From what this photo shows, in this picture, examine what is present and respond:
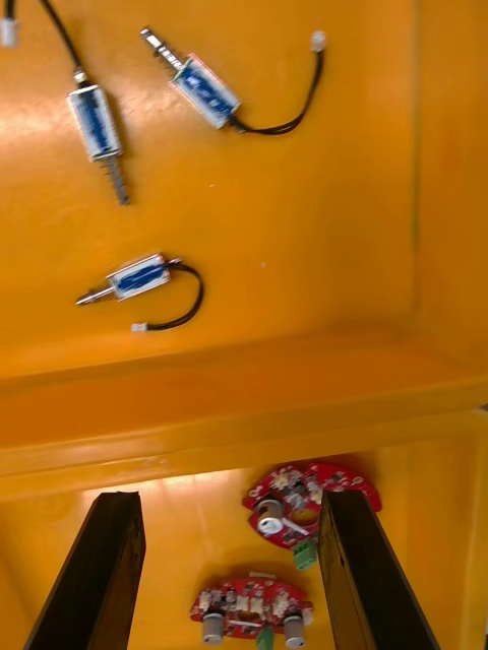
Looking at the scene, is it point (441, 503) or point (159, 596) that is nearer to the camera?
point (441, 503)

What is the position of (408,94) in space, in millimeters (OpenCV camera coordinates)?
(86, -109, 195)

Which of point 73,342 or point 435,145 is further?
point 73,342

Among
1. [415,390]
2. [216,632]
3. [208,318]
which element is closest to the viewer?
[415,390]

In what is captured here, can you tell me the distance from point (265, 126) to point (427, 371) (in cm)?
14.3

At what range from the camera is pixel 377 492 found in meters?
0.264

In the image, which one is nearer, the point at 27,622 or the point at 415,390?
the point at 415,390

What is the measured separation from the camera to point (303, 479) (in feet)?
0.851

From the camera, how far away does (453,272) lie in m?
0.194

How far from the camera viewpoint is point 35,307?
226 mm

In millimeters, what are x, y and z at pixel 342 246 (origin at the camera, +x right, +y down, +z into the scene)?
(60, -38, 221)

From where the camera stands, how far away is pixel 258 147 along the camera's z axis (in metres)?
0.202

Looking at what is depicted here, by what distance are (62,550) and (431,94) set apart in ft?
1.208

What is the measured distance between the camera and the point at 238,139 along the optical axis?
0.200 metres

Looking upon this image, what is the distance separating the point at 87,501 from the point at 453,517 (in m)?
0.232

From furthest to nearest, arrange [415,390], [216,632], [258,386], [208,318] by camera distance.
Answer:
[216,632], [208,318], [258,386], [415,390]

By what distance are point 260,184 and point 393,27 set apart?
0.093 meters

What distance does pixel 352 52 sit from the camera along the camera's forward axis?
0.617 ft

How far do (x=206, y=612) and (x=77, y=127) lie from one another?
344 millimetres

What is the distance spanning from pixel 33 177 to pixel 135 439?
0.141 m

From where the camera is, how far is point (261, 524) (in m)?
0.257

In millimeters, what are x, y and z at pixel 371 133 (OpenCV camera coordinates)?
(69, -92, 201)

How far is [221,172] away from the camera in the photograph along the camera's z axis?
205 millimetres
